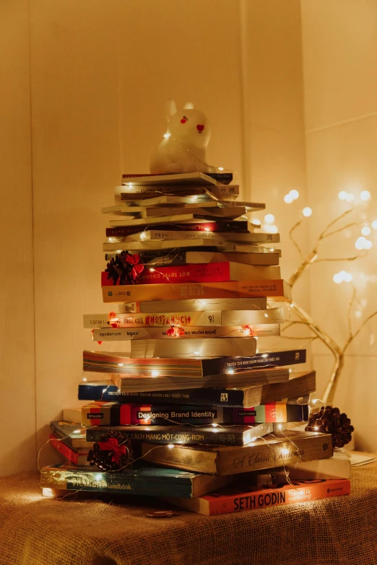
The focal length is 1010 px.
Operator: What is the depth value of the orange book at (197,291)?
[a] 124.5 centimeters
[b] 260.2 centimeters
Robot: [a]
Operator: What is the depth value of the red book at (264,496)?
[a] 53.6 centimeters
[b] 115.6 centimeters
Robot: [b]
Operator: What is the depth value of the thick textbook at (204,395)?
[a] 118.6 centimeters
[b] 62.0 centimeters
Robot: [a]
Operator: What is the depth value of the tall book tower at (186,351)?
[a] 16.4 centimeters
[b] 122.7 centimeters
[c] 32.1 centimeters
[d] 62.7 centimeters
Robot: [b]
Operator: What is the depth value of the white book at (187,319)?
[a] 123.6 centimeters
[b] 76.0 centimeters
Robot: [a]
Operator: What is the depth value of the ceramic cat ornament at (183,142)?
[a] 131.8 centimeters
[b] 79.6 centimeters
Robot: [a]
